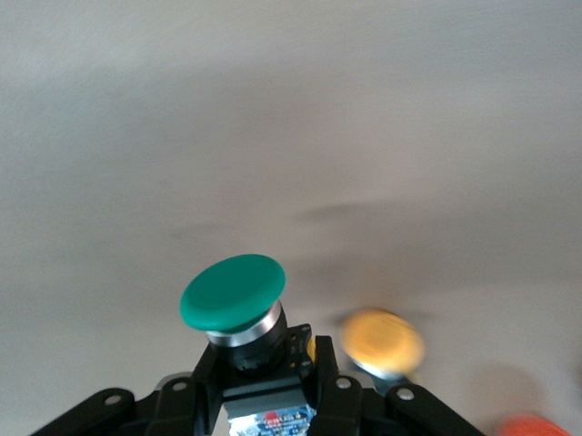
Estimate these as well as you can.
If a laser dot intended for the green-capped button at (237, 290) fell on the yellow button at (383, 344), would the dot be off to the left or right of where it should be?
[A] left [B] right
B
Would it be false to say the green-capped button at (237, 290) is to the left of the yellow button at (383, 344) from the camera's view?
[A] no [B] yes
A
